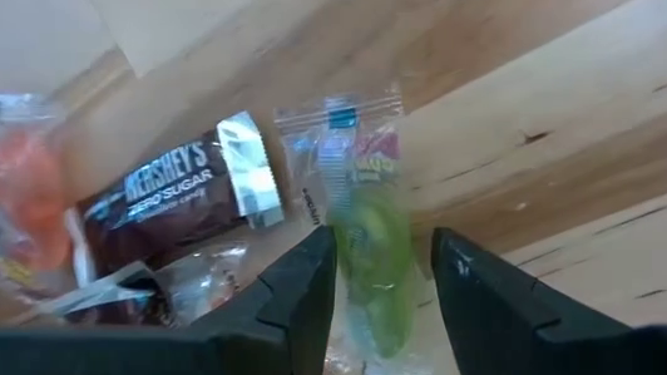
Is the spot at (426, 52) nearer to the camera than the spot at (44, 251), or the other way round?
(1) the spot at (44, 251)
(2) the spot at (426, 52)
2
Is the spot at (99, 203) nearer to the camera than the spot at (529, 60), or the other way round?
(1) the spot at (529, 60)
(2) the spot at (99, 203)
1
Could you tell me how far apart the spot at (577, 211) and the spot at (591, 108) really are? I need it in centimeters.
2.5 centimeters
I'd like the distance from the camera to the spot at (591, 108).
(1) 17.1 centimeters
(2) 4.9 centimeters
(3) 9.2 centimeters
3
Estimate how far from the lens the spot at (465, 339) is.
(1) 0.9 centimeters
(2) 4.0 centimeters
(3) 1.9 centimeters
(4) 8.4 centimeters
4
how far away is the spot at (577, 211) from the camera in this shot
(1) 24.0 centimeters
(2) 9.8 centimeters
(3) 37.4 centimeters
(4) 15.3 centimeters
2
